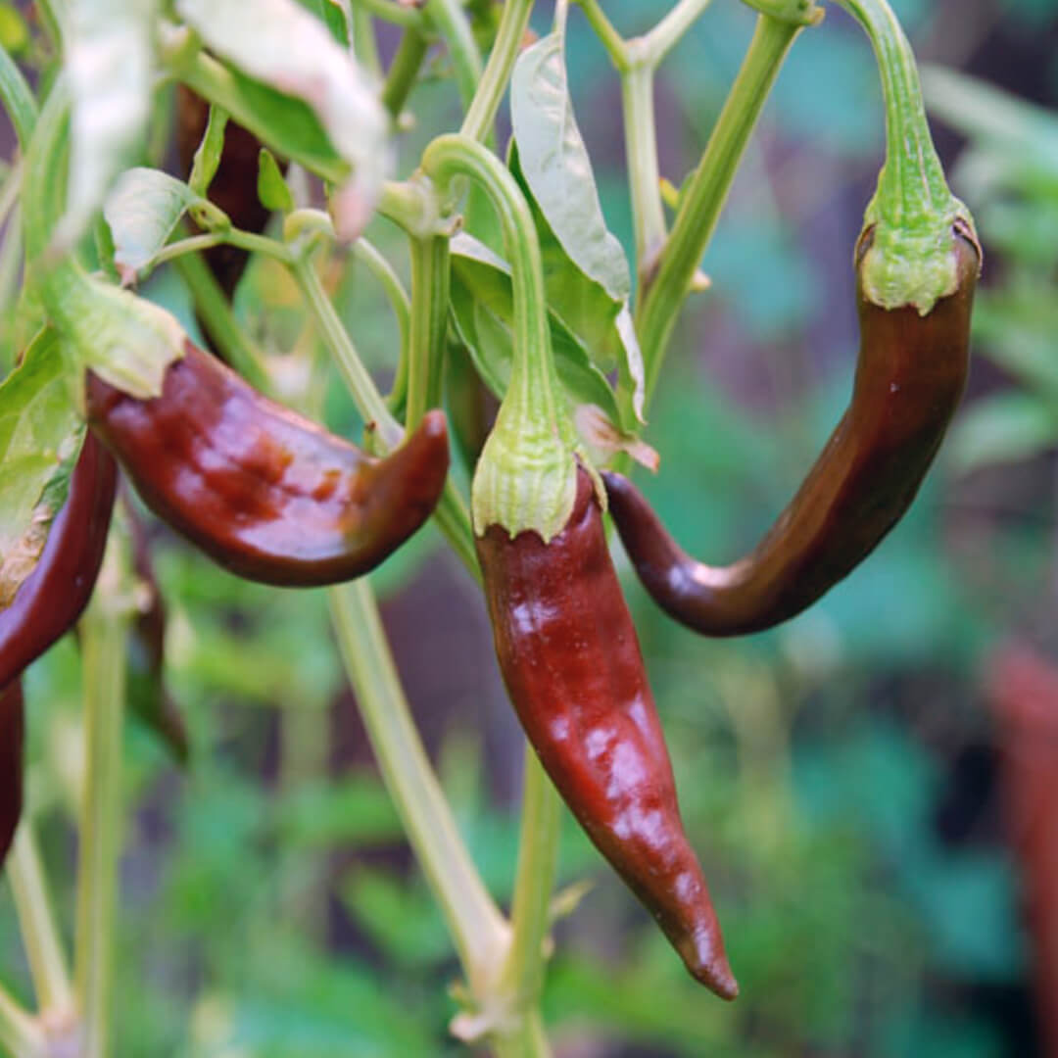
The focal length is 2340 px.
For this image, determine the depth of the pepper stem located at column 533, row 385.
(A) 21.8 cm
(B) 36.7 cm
B
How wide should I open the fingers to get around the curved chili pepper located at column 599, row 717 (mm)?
21 mm
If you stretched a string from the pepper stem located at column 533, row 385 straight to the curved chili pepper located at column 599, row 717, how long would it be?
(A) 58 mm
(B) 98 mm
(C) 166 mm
A
